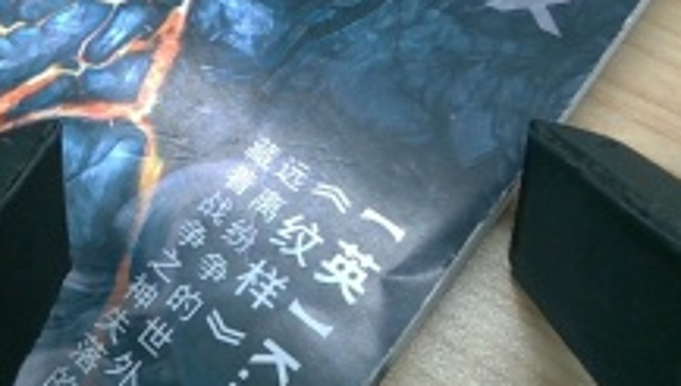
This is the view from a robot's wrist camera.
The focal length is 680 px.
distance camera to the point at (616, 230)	7.6 cm
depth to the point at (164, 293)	10.3 cm
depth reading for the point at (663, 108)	12.0 cm
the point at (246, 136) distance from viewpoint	11.2 cm
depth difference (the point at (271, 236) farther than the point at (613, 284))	2.7 cm
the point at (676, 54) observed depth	12.4 cm
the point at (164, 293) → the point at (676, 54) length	9.4 cm
